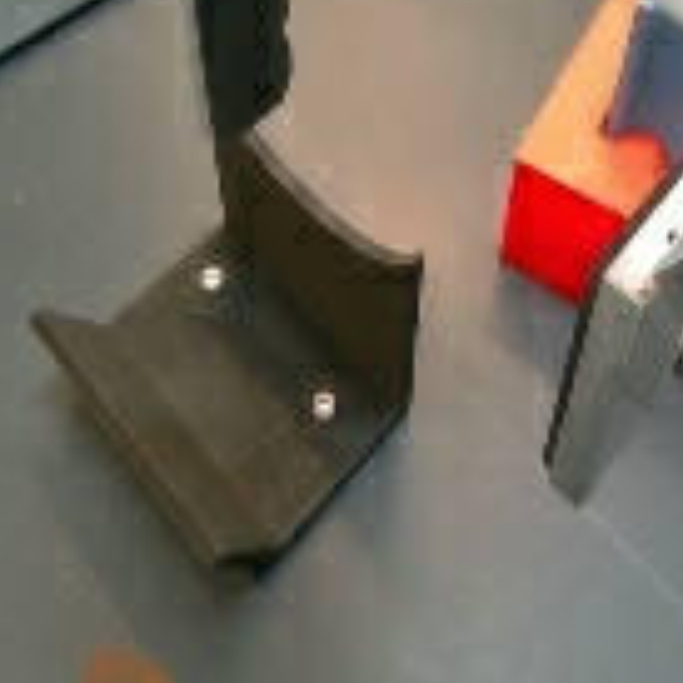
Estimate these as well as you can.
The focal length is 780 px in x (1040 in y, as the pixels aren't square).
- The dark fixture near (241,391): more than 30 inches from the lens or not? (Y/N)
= N
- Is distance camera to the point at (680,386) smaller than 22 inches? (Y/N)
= Y
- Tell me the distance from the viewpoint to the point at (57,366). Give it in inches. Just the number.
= 14.0
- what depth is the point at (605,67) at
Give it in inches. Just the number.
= 14.8
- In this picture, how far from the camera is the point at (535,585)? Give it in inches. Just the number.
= 11.9
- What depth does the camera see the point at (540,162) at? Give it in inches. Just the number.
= 13.5
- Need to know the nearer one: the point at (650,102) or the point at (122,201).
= point at (650,102)
